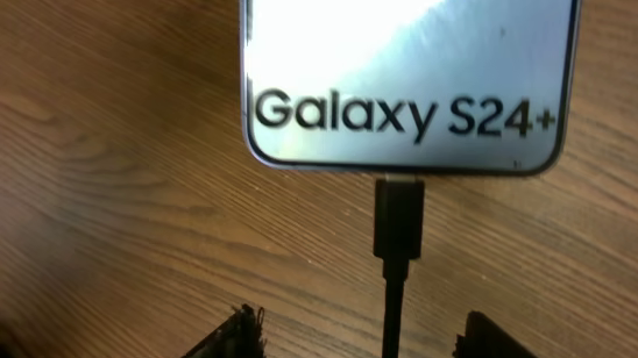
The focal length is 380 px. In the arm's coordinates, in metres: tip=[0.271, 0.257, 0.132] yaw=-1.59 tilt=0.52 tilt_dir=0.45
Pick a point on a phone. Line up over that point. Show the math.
Phone: pixel (408, 76)
Going straight down, the gripper lands at: (427, 254)
Gap right in the picture ≈ 0.011 m, ignoring height (the point only appears left of the landing spot because of the viewpoint)
Gap up in the picture ≈ 0.060 m
Picture right, in the arm's axes = (cos(yaw), sin(yaw)) = (cos(-1.59), sin(-1.59)) = (-0.019, -1.000)
Picture up, in the arm's axes = (-sin(yaw), cos(yaw)) = (1.000, -0.019)
Move = gap right × picture right + gap up × picture up = 0.011 × (-0.019, -1.000) + 0.060 × (1.000, -0.019) = (0.060, -0.012) m
Target = tip + move = (0.271, 0.257) + (0.060, -0.012) = (0.331, 0.245) m
Length of the move = √(0.060² + (-0.012)²) = 0.061 m
Lined up before moving (within 0.02 m)? 0.061 ≥ 0.02, so no
